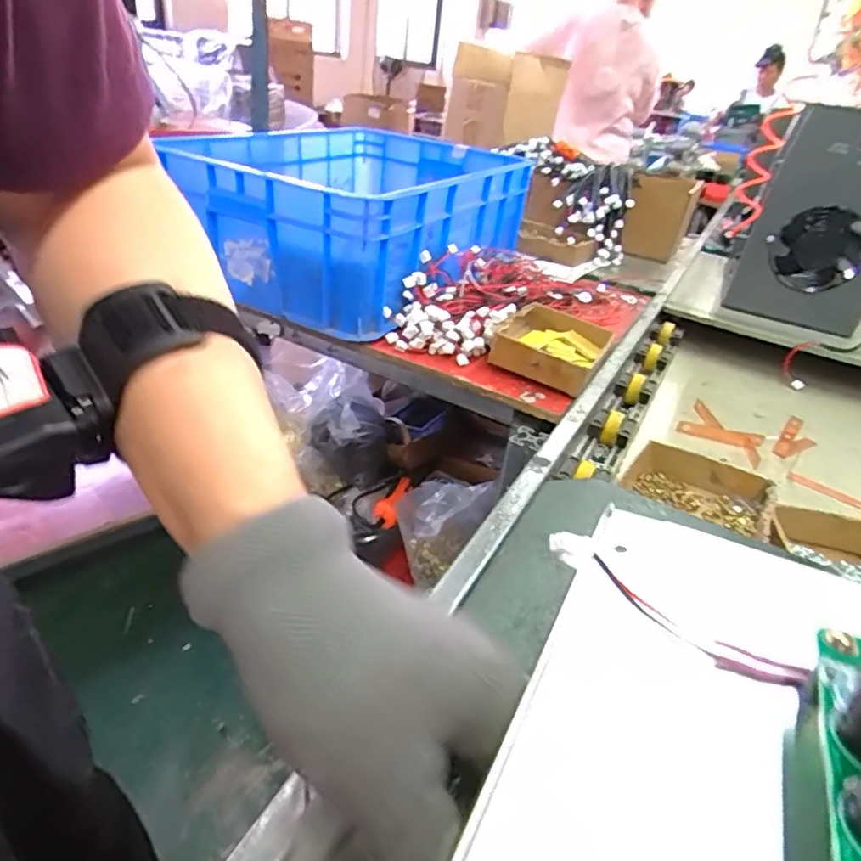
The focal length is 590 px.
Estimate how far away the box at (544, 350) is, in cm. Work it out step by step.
Endpoints: (499, 326), (598, 366)
Real span ≈ 15.2 cm
Apparent span = √((598 − 499)² + (366 − 326)²) = 107 px
Depth = focal length × real span / apparent span = 590 × 15.2 / 107 = 83.8 cm
